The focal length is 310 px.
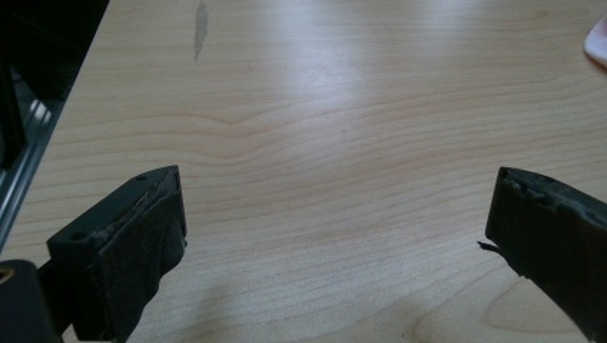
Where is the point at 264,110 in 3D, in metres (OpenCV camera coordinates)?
(-0.021, -0.033, 0.170)

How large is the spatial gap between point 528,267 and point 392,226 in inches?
2.19

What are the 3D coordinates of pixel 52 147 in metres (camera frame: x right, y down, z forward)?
(-0.118, -0.011, 0.145)

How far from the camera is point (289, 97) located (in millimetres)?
179

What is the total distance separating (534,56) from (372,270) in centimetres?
22.0

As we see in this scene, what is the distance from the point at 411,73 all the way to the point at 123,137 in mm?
174

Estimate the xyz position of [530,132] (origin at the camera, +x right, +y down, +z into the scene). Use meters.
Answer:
(0.127, -0.022, 0.171)

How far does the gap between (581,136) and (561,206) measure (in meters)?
0.148

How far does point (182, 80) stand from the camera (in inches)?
7.22

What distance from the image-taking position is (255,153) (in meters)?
0.149

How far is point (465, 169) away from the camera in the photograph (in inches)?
5.93

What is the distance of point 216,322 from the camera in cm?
10.1

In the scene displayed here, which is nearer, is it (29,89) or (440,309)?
(440,309)

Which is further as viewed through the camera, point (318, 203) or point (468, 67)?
point (468, 67)

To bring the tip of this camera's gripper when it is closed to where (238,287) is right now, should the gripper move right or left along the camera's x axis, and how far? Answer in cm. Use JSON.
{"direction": "left", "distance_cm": 3.3}

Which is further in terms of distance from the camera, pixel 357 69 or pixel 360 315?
pixel 357 69

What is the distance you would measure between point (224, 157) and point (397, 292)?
9.4 cm

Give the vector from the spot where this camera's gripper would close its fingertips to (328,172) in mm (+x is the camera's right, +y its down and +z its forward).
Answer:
(2, -6, 32)

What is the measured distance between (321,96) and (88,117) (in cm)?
12.5

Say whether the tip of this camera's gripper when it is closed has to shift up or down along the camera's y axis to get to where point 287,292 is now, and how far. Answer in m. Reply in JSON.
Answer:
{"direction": "down", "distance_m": 0.036}

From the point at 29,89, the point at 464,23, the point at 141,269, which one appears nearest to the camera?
the point at 141,269

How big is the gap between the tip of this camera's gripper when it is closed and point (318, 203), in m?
0.022

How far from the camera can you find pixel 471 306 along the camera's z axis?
109 millimetres

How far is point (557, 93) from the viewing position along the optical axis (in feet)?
0.648

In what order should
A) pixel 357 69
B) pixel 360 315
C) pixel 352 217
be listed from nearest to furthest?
pixel 360 315, pixel 352 217, pixel 357 69

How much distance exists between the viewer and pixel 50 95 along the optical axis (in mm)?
1128

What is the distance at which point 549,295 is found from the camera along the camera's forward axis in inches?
2.79
